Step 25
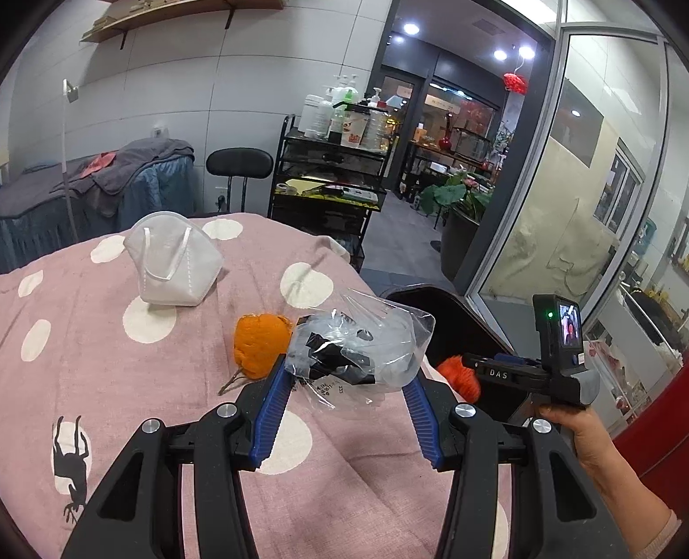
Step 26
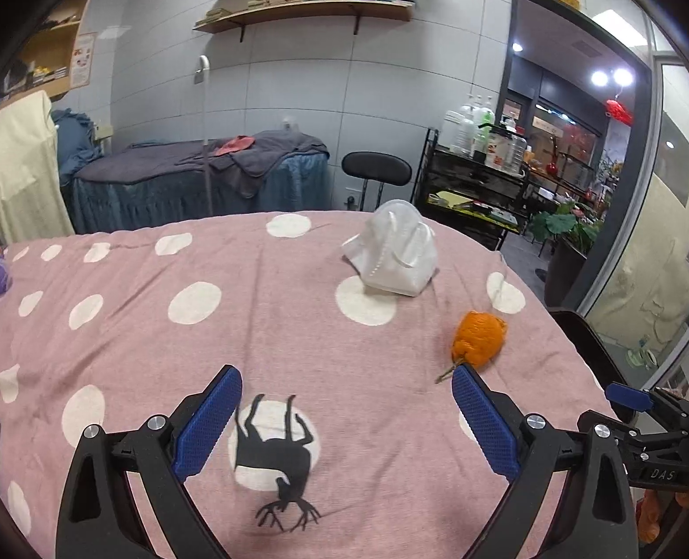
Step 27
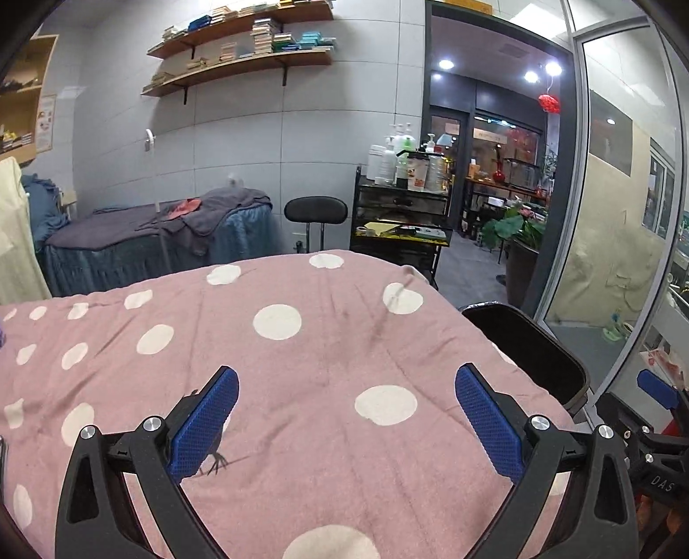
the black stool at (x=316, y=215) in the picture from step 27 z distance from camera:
49.7 inches
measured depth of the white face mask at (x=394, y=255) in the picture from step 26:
10.5 inches
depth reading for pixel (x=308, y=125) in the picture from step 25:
34.1 inches
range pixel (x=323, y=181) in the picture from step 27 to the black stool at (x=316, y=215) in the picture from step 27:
10.0 inches
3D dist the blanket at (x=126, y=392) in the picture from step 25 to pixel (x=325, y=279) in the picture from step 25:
10.3 inches
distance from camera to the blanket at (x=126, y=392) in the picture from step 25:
6.7 inches
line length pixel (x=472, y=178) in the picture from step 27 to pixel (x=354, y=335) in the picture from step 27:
174.3 inches
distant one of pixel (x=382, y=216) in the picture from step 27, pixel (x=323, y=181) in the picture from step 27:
Pixel (x=323, y=181) in the picture from step 27
